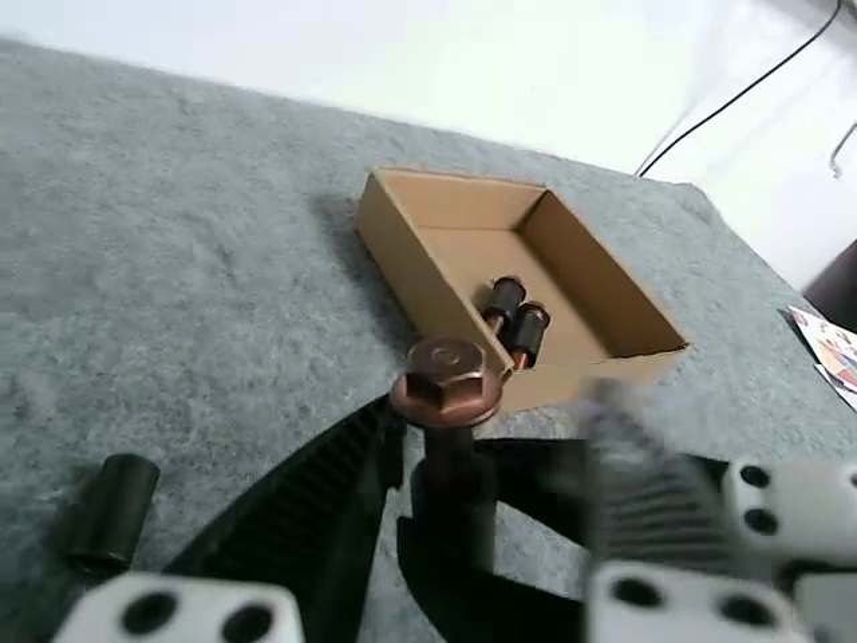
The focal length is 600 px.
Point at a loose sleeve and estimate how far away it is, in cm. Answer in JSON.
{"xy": [114, 509], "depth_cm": 18.0}
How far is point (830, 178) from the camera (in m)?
0.880
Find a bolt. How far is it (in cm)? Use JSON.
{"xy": [445, 379], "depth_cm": 10.2}
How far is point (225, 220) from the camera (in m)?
0.320
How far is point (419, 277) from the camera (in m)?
0.310
